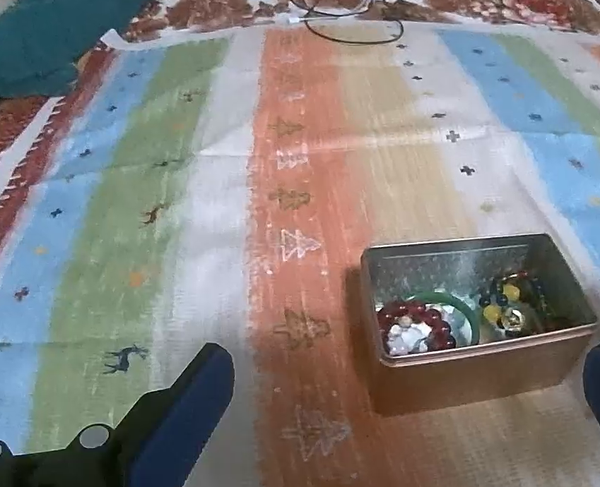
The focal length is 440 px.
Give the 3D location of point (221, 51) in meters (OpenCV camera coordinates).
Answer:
(-0.147, -0.319, 0.682)

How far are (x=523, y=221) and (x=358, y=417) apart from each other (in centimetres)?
25.0

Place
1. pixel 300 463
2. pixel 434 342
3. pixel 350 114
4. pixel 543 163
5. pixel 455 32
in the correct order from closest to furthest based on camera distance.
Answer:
pixel 300 463, pixel 434 342, pixel 543 163, pixel 350 114, pixel 455 32

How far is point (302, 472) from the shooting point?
232mm

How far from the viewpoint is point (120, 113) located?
570 millimetres

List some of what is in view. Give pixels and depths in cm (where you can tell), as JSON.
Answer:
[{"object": "red bead bracelet", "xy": [416, 325]}, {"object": "green bangle", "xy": [463, 308]}, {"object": "striped cloth", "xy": [295, 159], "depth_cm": 45.8}]

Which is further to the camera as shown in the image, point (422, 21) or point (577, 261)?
point (422, 21)

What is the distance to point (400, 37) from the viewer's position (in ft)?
2.27

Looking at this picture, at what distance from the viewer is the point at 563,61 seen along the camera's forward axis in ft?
2.12

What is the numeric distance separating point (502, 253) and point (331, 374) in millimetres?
149

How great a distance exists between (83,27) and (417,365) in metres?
0.84

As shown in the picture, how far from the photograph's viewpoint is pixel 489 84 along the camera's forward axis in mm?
570

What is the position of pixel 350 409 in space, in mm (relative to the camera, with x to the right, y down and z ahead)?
(28, 106, 262)

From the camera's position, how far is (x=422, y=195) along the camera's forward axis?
1.344 feet

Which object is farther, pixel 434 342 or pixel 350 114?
pixel 350 114

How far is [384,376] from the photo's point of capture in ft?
0.76

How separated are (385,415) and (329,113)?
37.9 cm

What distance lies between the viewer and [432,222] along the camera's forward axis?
385mm
